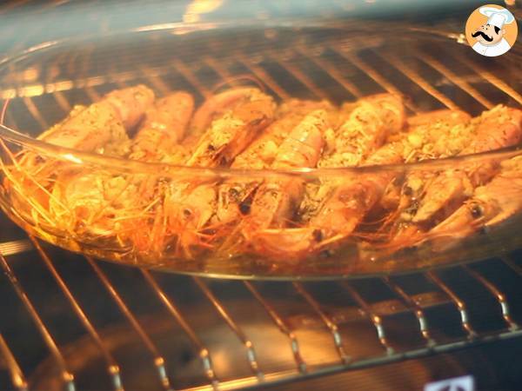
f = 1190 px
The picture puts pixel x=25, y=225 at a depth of 73.1cm.
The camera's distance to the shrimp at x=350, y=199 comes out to 70.2cm.
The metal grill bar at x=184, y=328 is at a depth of 66.0cm.
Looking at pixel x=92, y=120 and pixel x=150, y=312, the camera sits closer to pixel x=150, y=312.
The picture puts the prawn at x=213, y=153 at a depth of 75.4cm.
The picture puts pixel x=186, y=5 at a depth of 77.7cm.
